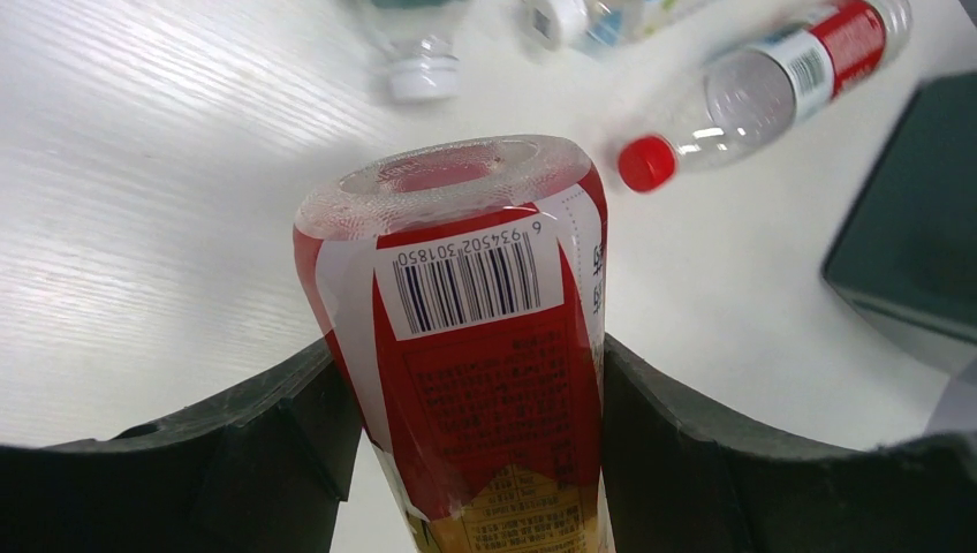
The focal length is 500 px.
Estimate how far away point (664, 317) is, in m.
0.38
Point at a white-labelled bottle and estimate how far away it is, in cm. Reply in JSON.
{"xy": [767, 85], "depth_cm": 29.4}
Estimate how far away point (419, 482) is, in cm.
10.7
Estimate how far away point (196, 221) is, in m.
0.23
